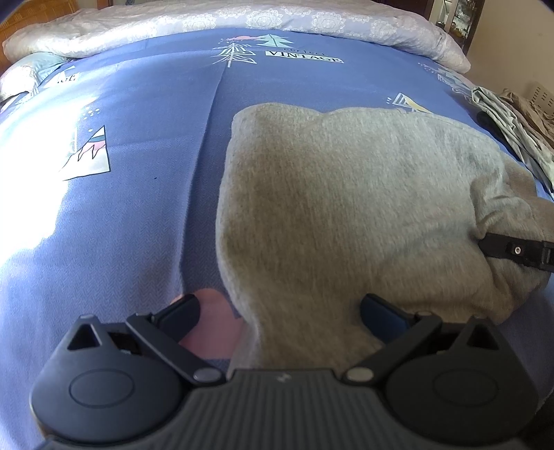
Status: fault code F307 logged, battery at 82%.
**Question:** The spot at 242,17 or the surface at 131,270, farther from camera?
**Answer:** the spot at 242,17

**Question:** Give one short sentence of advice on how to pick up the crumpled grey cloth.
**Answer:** Pinch a loose fold of the cloth and lift it slowly so it doesn't drag the fabric beneath.

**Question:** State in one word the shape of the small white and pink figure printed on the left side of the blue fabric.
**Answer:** Triangular

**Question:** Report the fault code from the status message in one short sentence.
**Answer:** The fault code is F307.

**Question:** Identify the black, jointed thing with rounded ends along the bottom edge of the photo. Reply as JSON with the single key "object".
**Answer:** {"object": "gripper"}

